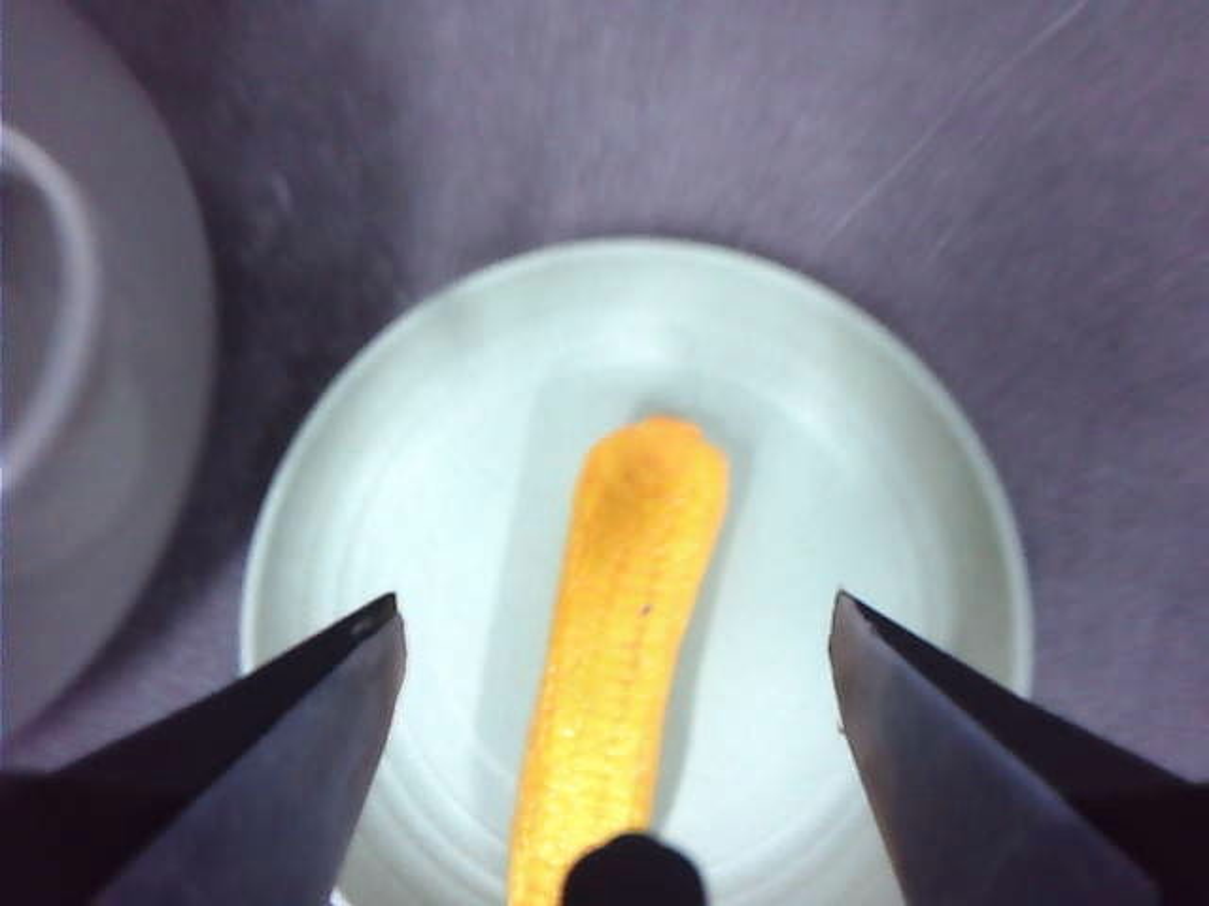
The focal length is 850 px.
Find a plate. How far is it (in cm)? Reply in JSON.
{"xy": [425, 480], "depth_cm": 24.6}
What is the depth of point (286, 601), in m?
0.23
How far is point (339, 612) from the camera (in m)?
0.24
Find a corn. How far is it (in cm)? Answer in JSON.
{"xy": [652, 480], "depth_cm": 21.0}
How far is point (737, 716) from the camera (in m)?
0.23
